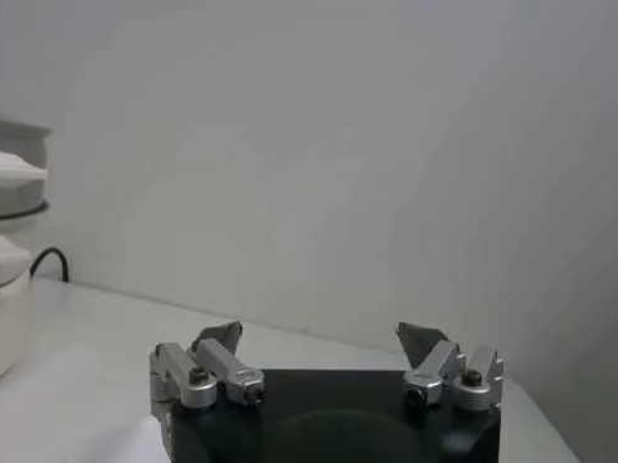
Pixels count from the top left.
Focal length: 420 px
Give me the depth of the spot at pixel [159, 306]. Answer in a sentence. In this image, the depth of the spot at pixel [159, 306] is roughly 56.3 cm.
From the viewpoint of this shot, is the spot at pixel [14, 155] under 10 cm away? No
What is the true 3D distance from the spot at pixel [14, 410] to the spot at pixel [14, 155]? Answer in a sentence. The distance of the spot at pixel [14, 410] from the spot at pixel [14, 155] is about 19.0 cm.
